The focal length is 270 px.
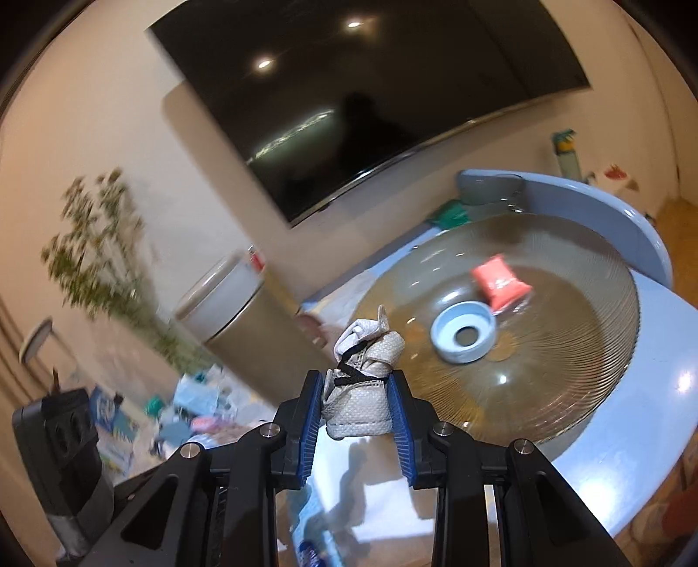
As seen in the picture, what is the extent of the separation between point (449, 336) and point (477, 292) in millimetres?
72

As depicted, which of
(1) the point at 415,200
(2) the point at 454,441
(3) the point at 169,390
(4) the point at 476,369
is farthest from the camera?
(3) the point at 169,390

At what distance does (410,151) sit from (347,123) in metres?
0.116

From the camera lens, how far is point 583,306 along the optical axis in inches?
7.74

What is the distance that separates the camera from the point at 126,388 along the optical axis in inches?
23.18

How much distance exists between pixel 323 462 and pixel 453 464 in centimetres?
13.9

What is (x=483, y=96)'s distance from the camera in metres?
0.348

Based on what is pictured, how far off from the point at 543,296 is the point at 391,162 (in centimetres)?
31.0

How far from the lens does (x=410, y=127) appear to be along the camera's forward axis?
0.367 m

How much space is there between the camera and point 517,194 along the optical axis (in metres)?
0.272

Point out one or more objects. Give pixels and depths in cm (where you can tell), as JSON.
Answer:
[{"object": "blue table", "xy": [655, 393]}, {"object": "red packet", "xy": [500, 284], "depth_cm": 25.8}, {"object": "blue ring", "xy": [463, 338]}, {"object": "round glass tray", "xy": [567, 349]}, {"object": "small white mesh baby shoe", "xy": [362, 388]}]

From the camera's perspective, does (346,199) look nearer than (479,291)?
No

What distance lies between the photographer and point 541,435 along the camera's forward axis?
5.96 inches

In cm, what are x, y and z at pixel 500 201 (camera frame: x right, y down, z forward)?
(18.8, -13.6, 28.3)

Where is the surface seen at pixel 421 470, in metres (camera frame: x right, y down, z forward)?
(0.019, 0.045, 0.063)

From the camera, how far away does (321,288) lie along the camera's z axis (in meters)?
0.582

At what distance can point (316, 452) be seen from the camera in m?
0.181

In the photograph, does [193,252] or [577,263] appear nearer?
[577,263]
